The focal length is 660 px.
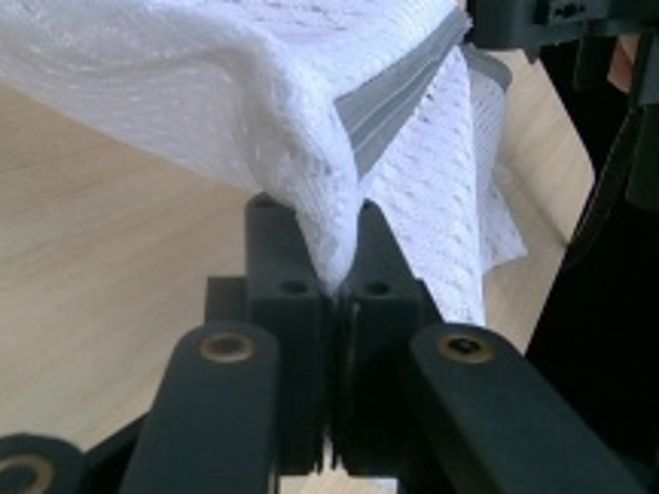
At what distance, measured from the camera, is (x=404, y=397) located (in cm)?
8.3

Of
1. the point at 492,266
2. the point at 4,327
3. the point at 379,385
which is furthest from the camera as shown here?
the point at 492,266

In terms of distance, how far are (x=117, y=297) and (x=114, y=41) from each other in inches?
3.23

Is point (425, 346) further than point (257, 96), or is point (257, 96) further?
point (257, 96)

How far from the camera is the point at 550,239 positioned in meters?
0.465

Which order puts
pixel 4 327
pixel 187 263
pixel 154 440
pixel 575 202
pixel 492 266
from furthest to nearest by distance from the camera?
1. pixel 575 202
2. pixel 492 266
3. pixel 187 263
4. pixel 4 327
5. pixel 154 440

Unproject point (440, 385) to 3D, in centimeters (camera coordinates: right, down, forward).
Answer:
(1.1, 1.4, 6.8)

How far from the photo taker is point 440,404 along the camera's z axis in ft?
0.218

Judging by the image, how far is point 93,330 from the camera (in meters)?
0.154

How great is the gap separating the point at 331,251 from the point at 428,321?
0.015m

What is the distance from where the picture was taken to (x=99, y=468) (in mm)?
63

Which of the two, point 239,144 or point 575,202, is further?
point 575,202

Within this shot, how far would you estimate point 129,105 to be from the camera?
11.5cm

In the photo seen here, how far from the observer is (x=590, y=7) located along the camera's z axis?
217mm

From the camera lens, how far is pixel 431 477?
0.243ft

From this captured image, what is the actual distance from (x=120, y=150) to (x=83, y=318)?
5.0 cm

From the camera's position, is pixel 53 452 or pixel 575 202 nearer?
pixel 53 452

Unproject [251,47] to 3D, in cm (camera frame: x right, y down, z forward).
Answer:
(-1.1, -2.9, 9.3)

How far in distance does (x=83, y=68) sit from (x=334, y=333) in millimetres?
61

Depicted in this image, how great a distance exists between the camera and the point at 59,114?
0.163 m

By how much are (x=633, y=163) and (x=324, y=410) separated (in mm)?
257

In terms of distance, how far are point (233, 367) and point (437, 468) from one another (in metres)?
0.024

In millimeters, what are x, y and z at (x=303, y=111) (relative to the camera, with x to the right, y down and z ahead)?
(-4, -19, 94)
